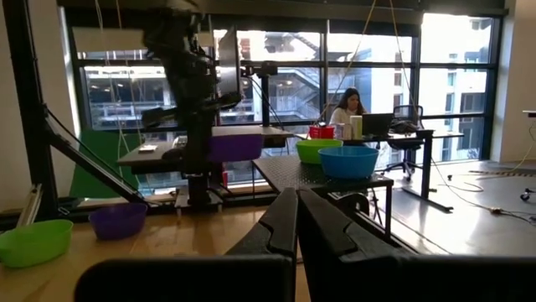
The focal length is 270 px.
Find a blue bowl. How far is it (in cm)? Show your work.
Position in the image: (348, 162)
Edges: (321, 163), (375, 163)
Span in the image = 375 - 321 = 54 px
Actual span: about 10.0 cm
Distance = focal length * actual span / span in the image = 270 * 10.0 / 54 = 50.0 cm
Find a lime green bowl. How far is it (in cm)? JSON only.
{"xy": [36, 242], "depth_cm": 49.3}
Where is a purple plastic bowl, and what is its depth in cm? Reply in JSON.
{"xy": [118, 221], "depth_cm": 58.0}
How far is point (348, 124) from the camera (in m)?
2.511
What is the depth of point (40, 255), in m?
0.497
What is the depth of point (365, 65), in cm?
373.6
